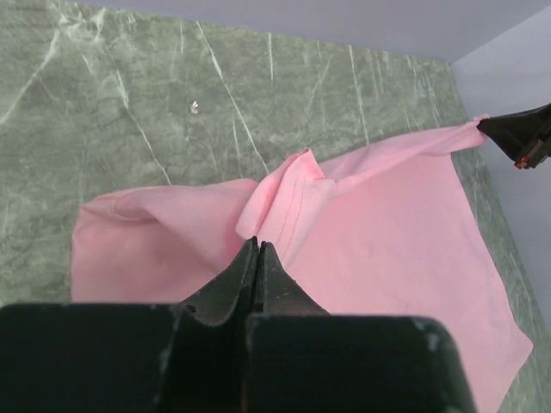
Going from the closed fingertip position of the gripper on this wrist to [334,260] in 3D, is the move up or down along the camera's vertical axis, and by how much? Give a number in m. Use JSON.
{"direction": "down", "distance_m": 0.037}

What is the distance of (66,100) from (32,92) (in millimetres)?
20

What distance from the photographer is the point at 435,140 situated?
0.473 meters

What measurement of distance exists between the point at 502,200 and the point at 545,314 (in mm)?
235

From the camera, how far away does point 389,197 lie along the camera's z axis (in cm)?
44.0

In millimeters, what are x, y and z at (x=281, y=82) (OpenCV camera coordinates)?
(8, -141, 374)

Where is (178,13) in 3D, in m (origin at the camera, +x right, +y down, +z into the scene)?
(-0.089, -0.182, 0.311)

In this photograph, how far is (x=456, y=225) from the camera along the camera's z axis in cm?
52.7

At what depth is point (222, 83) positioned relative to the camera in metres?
0.326

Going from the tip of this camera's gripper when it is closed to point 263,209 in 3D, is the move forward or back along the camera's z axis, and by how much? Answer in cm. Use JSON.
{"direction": "forward", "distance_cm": 7.9}

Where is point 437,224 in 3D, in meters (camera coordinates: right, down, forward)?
(0.241, 0.024, 0.495)

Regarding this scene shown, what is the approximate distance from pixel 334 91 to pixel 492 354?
451 mm

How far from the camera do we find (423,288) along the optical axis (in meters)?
0.434

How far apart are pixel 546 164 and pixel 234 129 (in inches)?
24.08

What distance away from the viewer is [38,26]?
0.240 meters

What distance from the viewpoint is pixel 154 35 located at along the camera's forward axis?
29.4 cm

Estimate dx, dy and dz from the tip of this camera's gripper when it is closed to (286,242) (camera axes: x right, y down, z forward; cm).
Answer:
(1.4, 0.5, 7.5)

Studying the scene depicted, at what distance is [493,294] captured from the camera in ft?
1.789

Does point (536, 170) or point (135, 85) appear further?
point (536, 170)

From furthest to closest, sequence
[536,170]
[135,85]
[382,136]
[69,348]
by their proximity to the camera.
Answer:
[536,170], [382,136], [135,85], [69,348]

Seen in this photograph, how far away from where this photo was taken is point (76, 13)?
0.259m

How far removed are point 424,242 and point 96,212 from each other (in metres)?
0.407

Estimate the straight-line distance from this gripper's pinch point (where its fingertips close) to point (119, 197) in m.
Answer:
0.137

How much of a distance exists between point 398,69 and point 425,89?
0.258 feet

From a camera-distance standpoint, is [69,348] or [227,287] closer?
[69,348]

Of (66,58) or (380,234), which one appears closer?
(66,58)

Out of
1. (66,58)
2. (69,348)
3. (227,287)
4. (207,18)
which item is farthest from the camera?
(207,18)
